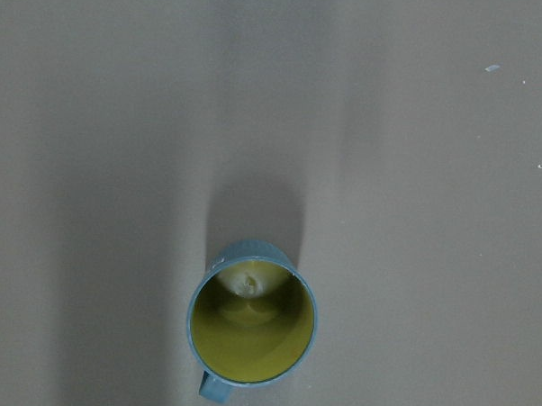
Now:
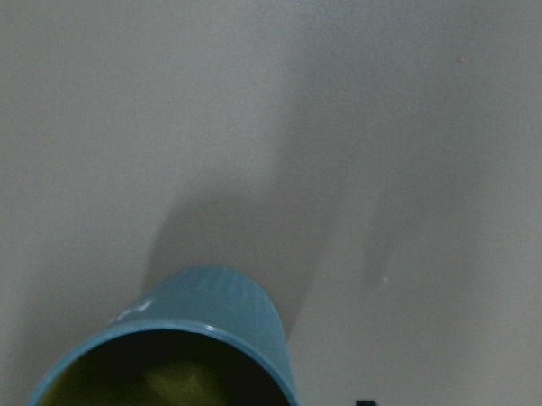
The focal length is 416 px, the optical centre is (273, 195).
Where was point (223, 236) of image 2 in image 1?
[244, 221]
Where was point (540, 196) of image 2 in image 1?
[420, 150]
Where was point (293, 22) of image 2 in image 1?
[252, 87]
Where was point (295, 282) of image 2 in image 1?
[292, 236]
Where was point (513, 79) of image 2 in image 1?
[387, 86]
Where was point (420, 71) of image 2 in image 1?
[332, 96]
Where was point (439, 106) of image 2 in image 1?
[349, 113]
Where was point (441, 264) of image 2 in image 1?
[373, 204]
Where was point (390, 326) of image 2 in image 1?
[353, 247]
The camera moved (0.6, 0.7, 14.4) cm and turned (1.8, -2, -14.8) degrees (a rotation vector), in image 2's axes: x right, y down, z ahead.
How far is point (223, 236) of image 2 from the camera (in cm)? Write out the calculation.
Match in image 1: (244, 221)
Lens distortion: small
Without the rotation = (244, 221) rotated by (-1.8, 2, 14.8) degrees = (251, 228)
Shift in x = 251 - 223 = 28 px
Pixels from centre = 251 - 273 = -22 px
Depth = (focal length * move right - pixels from centre * move ahead) / shift = (416 * 0.6 - (-22) * 14.4) / 28 = (249.6 - (-316.8)) / 28 = 566.4 / 28 = 20.2 cm
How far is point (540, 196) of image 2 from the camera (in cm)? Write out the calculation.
Match in image 1: (420, 150)
Lens distortion: small
Without the rotation = (420, 150) rotated by (-1.8, 2, 14.8) degrees = (441, 204)
Shift in x = 441 - 540 = -99 px
Pixels from centre = 441 - 273 = 168 px
Depth = (focal length * move right - pixels from centre * move ahead) / shift = (416 * 0.6 - 168 * 14.4) / (-99) = (249.6 - 2419.2) / (-99) = -2169.6 / (-99) = 21.9 cm
